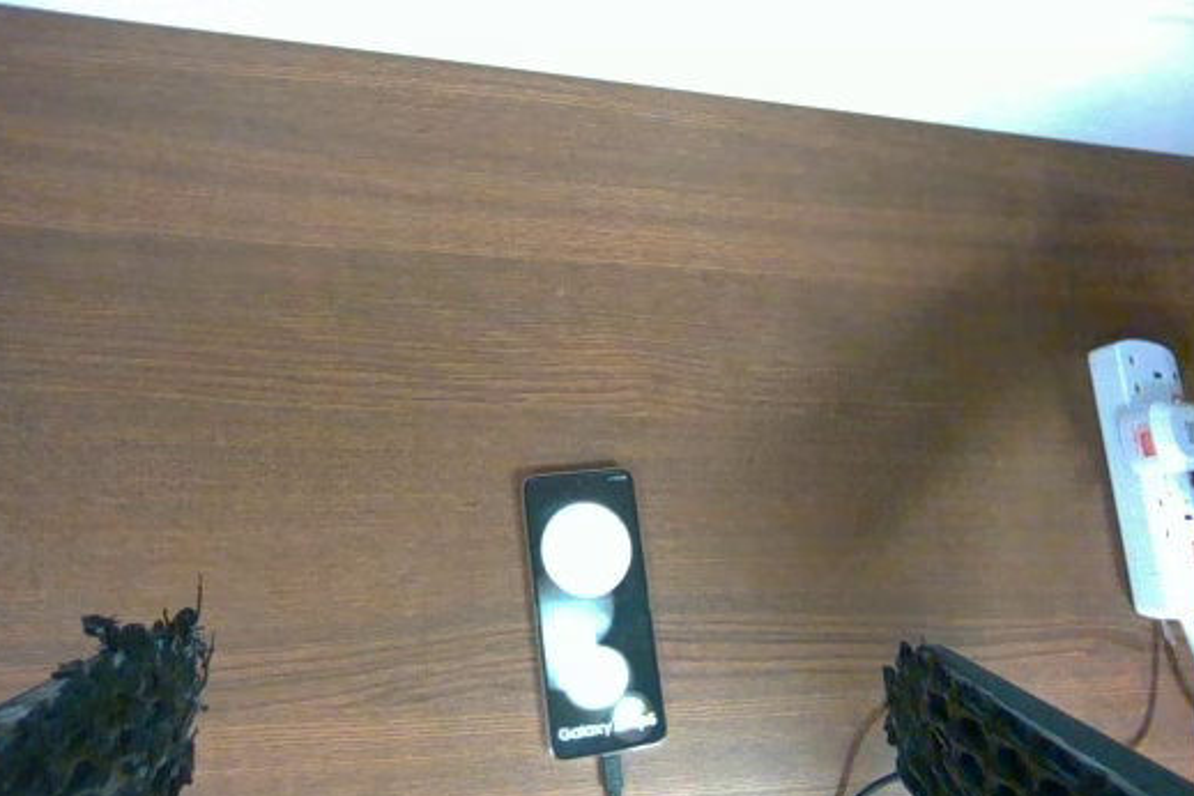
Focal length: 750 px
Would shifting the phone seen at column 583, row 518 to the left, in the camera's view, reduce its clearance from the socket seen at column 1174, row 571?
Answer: no
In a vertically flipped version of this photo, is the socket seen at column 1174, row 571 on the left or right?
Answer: right
